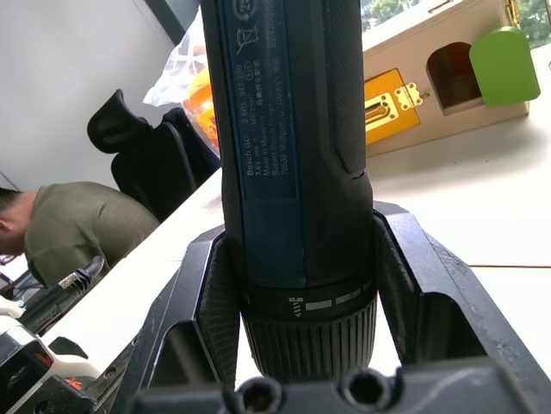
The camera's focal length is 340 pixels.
Query: checking depth order, the surface at (284, 229) or the surface at (404, 33) nearer the camera?
Result: I'd say the surface at (284, 229).
Query: What's the camera's distance to the surface at (330, 217)?
Result: About 0.072 m from the camera.
Query: depth from camera for the surface at (298, 354)
Result: 0.082 m from the camera.
Query: Which is at a greater distance from the camera, the surface at (188, 161) or the surface at (535, 236)?
Result: The more distant is the surface at (188, 161).
Query: Depth estimate for the surface at (392, 268), please.
Result: Looks like 0.068 m.
Query: How distant is the surface at (188, 161) from the surface at (330, 217)?
Result: They're about 1.061 m apart.
